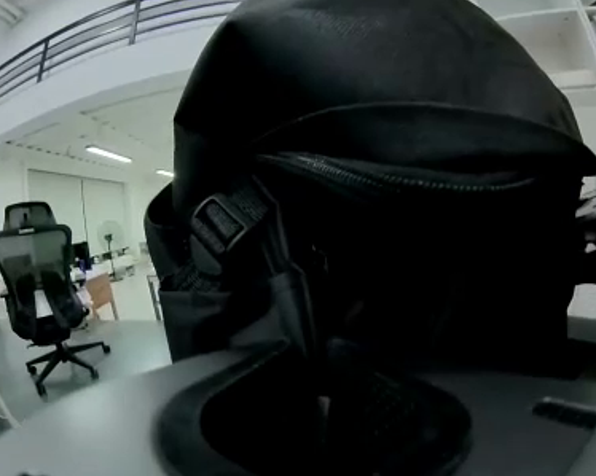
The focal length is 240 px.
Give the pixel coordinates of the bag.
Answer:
[383,169]

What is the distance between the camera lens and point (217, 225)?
0.408 ft

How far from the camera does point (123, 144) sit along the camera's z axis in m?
3.856

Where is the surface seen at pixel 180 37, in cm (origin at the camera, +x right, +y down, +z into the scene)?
(-118.9, -198.3, 182.5)

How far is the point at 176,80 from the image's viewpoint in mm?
2074

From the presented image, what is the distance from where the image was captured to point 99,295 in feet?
7.438

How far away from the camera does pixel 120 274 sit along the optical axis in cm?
532.2

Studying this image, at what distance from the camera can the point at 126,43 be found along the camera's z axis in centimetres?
193.0

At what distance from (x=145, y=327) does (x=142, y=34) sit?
319.2 cm

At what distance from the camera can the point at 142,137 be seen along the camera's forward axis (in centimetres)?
389.5

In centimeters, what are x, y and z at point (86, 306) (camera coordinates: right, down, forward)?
(-143.0, 48.1, 132.0)

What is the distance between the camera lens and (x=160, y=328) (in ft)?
6.719

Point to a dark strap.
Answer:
(290, 296)
